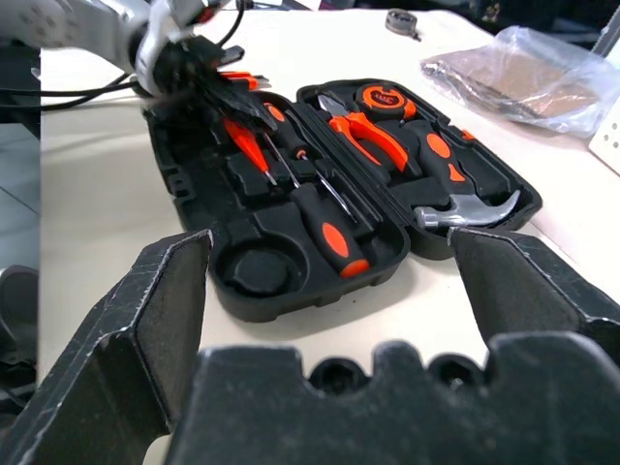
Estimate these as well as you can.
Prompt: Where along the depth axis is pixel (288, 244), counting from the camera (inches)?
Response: Its depth is about 10.0 inches.

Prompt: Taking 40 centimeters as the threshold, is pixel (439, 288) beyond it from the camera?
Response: no

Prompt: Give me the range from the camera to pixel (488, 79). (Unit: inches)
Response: Approximately 19.4 inches.

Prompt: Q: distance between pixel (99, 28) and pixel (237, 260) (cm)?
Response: roughly 21.8 centimeters

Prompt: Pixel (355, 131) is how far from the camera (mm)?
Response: I'd estimate 370 millimeters.

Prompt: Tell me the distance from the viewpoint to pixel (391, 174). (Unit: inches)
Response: Maybe 13.1 inches.

